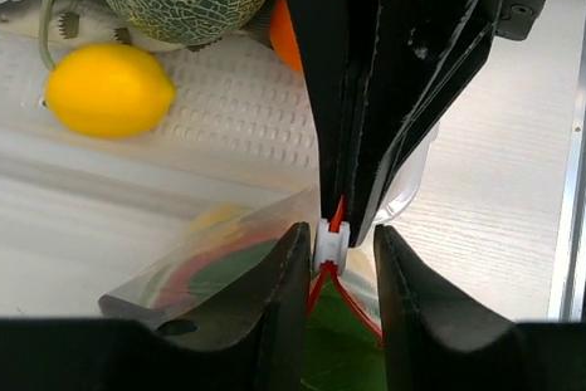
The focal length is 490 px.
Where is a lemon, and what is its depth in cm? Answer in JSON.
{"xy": [108, 89], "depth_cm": 32.9}
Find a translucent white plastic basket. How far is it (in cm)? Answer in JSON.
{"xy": [62, 214], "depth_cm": 37.6}
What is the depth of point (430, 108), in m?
0.155
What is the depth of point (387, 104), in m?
0.114
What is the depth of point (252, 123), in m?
0.391
